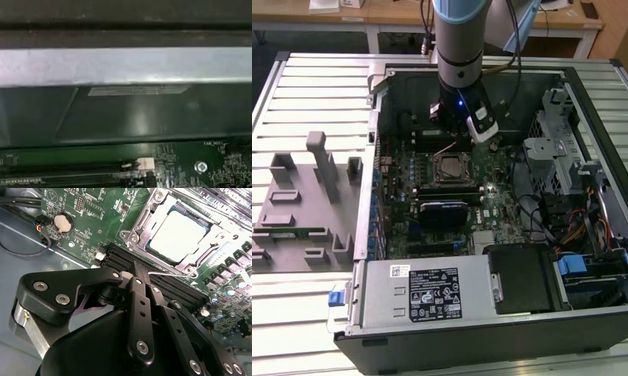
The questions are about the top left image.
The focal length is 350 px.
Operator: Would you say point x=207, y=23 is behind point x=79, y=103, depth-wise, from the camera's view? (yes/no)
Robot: No.
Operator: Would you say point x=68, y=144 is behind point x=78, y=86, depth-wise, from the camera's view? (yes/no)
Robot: Yes.
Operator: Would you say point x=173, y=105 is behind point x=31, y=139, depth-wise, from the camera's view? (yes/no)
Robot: No.
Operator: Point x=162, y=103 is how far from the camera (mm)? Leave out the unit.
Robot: 127
